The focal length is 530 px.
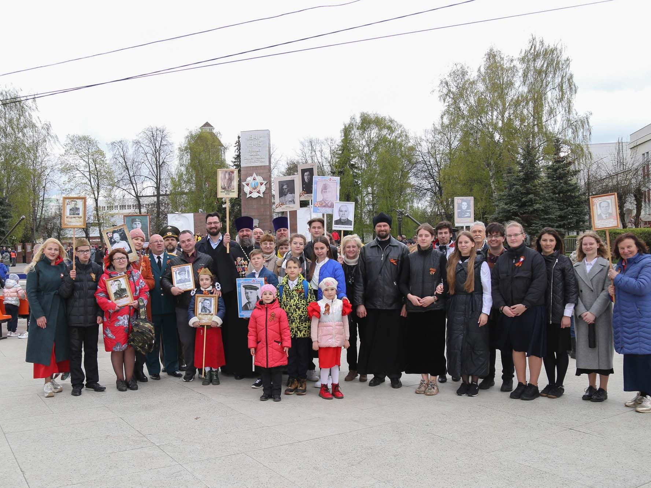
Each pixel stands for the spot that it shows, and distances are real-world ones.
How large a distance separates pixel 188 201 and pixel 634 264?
151ft

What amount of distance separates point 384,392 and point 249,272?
7.56ft

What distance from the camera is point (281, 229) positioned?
909 centimetres

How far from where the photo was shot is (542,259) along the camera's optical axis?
5.99 meters

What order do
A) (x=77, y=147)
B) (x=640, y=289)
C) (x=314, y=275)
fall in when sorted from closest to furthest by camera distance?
(x=640, y=289), (x=314, y=275), (x=77, y=147)

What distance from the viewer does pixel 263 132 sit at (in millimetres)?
25889

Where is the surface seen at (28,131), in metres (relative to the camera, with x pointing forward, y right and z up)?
(39.93, -22.59, 8.55)

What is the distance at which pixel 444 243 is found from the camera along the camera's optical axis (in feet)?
26.8

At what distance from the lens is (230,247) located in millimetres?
7540

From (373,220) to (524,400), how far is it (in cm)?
282

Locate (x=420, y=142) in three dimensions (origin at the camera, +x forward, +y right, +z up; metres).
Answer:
(50.17, 8.95, 9.58)

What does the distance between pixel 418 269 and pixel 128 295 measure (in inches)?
143

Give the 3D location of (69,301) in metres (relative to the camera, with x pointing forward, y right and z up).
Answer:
(6.46, -3.15, -0.71)

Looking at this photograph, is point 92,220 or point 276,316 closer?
point 276,316

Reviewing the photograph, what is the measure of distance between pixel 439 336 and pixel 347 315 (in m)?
1.17

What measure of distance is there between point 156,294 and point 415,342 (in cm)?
359

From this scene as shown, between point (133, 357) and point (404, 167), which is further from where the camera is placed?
point (404, 167)

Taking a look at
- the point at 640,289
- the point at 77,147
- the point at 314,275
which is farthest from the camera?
the point at 77,147

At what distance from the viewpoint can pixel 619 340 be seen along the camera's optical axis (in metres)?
5.67

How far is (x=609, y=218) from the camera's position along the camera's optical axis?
6.91 metres

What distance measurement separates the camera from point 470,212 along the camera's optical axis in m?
15.7

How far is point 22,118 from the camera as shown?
39.5 m
